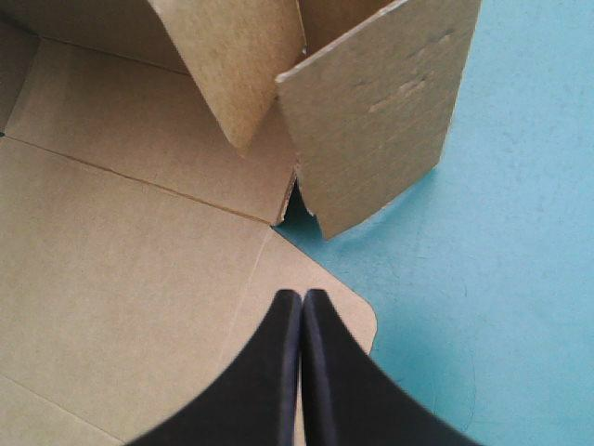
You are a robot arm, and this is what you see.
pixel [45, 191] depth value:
39.6 cm.
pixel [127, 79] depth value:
40.7 cm.
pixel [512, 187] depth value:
32.2 cm.
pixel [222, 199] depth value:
35.9 cm.
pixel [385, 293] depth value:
32.1 cm.
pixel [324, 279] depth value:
33.0 cm.
